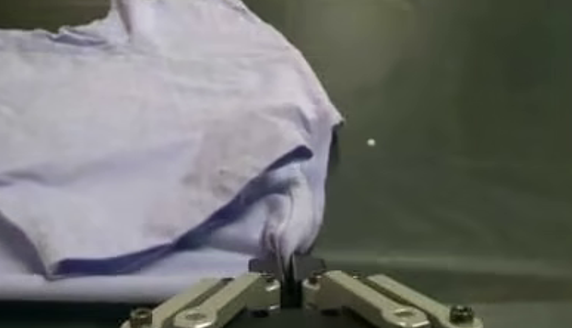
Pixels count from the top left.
the spot at (157, 203) observed depth:
11 inches.
sensor-to-spot at (543, 18) distance:
20 inches.
viewer distance to the spot at (458, 188):
12 inches.
